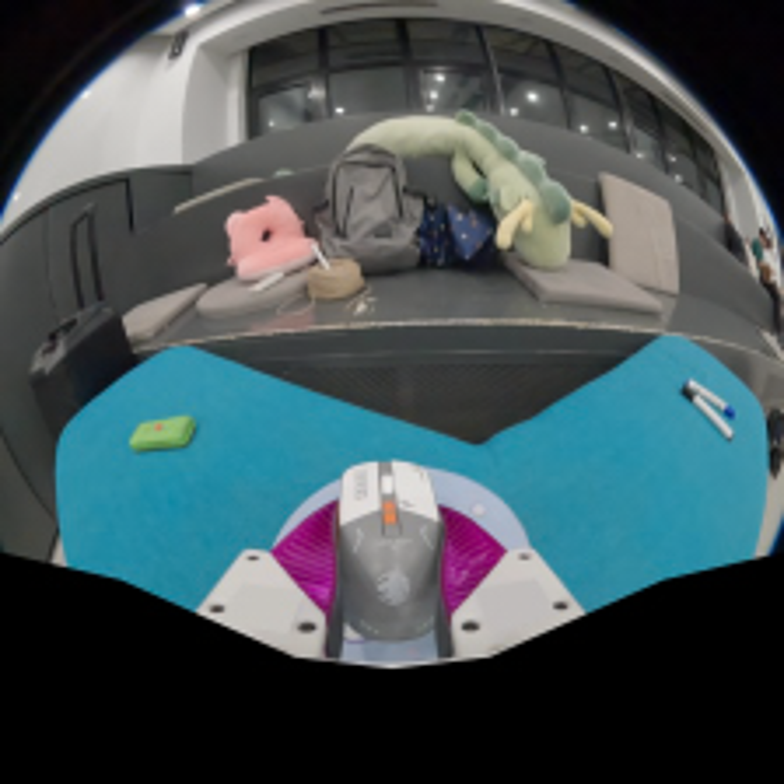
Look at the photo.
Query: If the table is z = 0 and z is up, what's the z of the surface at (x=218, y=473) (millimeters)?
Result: It's 0 mm up.
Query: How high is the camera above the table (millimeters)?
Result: The camera is at 224 mm.
